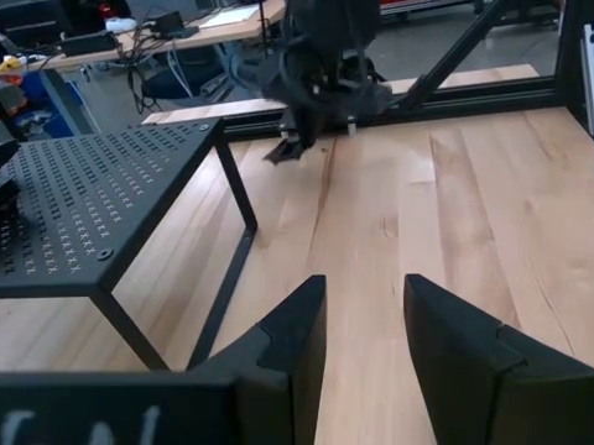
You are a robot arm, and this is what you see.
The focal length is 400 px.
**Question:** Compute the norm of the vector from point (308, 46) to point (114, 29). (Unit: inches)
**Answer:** It comes to 85.6 in.

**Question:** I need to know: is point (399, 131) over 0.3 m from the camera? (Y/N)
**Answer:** Y

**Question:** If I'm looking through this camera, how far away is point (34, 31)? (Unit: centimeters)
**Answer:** Depth: 237.4 cm.

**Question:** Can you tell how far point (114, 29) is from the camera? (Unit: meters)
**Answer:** I'd say 2.170 m.

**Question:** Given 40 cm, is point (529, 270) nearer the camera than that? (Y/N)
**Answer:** Y

